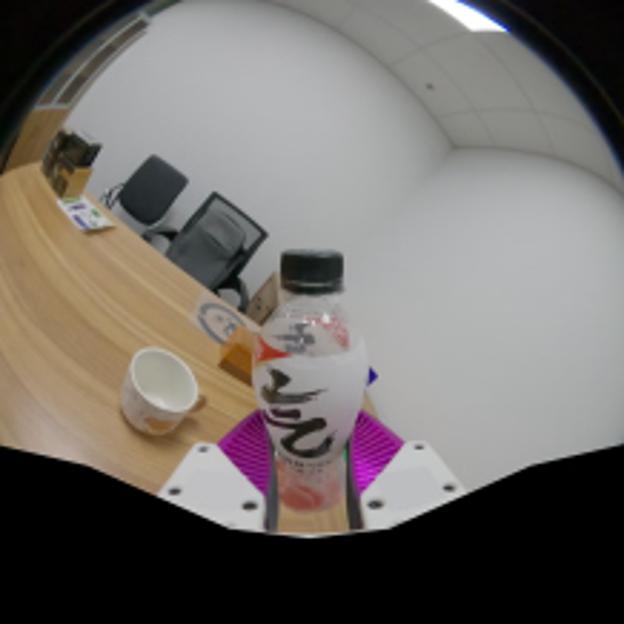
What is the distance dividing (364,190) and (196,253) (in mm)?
1239

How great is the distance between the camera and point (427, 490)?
62 millimetres

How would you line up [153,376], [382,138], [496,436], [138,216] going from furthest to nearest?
1. [382,138]
2. [138,216]
3. [496,436]
4. [153,376]

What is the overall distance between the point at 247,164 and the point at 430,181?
1.350 meters

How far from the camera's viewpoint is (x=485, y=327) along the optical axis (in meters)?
0.765

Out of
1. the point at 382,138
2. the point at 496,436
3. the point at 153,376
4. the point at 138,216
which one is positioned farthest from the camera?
the point at 382,138

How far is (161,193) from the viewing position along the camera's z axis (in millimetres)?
1155

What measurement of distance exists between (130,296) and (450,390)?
3.172ft

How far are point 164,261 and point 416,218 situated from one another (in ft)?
4.885

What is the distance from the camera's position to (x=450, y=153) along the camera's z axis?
61.85 inches

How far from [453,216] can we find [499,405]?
1.080 m

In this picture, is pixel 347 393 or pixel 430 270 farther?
pixel 430 270

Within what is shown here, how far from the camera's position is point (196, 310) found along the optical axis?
0.553 meters

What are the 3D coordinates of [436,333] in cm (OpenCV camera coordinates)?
(51.0, 8.8, 93.5)

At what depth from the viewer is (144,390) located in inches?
10.72

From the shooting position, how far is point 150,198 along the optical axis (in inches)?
44.78

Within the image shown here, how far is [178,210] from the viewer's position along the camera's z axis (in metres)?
1.430

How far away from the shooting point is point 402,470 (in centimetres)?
7.8

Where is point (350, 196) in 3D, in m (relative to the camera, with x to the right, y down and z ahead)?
(0.277, -0.825, 1.637)

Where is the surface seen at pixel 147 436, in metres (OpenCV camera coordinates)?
(-0.212, 0.161, 0.239)

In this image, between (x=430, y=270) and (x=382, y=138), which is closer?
(x=430, y=270)

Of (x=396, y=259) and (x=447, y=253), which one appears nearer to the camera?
(x=447, y=253)

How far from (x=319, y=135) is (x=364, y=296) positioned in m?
1.144
